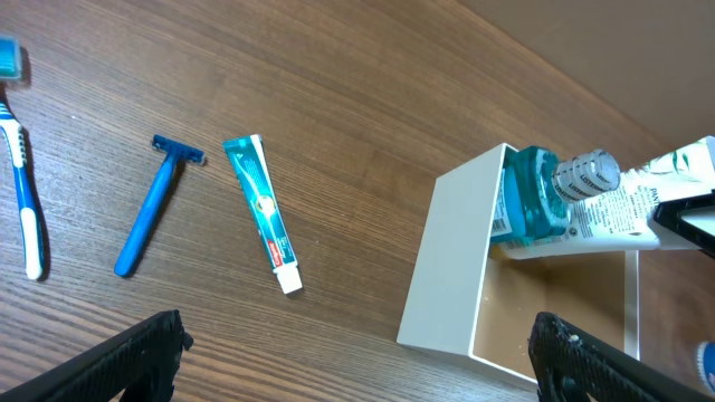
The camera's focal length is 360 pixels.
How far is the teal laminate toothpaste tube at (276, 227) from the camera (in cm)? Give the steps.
Actual size ≈ 14.1 cm
Endpoints: (240, 138), (300, 287)
Apparent size = √((300 - 240)² + (287 - 138)²) = 161 px
Distance = focal length · actual size / apparent size = 360 · 14.1 / 161 = 31.5 cm
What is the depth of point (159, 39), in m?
0.325
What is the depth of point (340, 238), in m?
0.345
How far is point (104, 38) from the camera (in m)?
0.306
